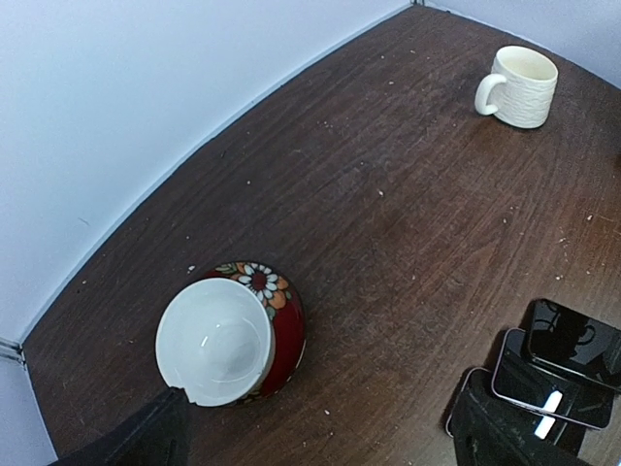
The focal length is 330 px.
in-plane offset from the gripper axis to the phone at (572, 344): Right: 249mm, down: 106mm.
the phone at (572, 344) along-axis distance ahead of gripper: 122mm.
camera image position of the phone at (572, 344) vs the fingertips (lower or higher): Higher.
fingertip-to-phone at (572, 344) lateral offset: Right: 249mm.
